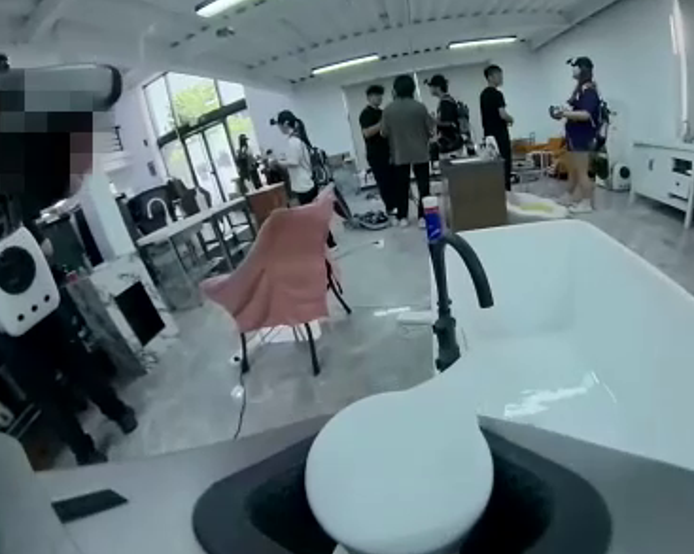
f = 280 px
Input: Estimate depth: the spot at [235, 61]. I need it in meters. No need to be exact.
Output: 3.84 meters
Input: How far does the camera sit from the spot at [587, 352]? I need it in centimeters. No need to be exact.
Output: 95 centimeters
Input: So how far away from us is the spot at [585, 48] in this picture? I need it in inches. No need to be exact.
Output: 108 inches
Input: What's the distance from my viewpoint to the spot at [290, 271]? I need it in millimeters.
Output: 1372 millimeters
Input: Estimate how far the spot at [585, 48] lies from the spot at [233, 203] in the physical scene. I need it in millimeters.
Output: 5874 millimeters
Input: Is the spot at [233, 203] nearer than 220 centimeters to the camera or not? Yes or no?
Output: No
